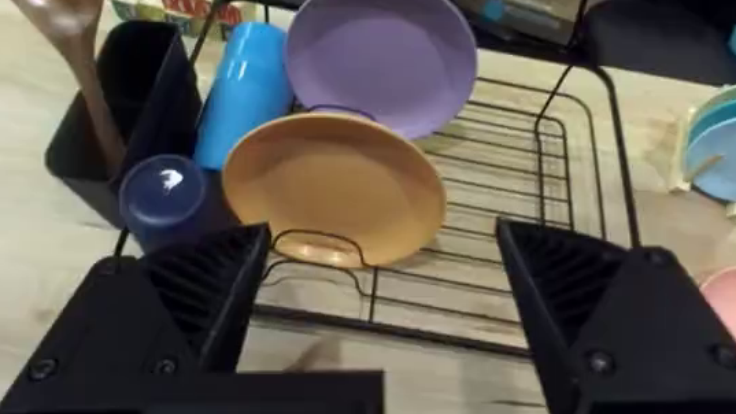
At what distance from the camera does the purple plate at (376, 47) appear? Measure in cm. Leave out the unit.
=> 45.9
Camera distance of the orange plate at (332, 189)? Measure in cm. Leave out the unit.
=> 41.1
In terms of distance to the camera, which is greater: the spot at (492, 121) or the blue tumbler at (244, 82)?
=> spot at (492, 121)
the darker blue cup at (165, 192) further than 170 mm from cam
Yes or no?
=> yes
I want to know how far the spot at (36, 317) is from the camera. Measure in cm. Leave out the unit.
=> 42.1
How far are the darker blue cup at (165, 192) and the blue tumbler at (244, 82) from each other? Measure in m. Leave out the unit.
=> 0.170
